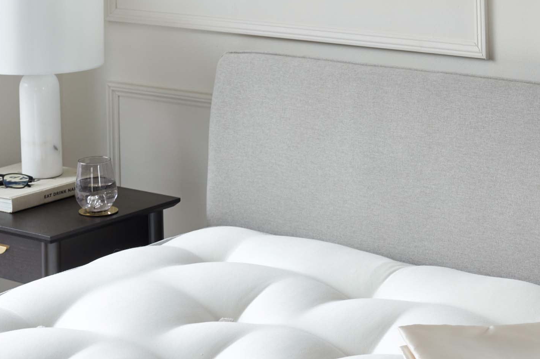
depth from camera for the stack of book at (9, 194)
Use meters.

Close to 2.937 m.

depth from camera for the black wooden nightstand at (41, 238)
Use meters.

Close to 2.797 m.

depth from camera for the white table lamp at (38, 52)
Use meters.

Close to 2.852 m.

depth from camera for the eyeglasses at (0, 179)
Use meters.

Close to 3.045 m.

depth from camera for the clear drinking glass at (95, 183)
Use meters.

Close to 2.893 m.

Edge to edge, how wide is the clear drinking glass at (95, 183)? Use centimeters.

I'd say 8.0 cm.

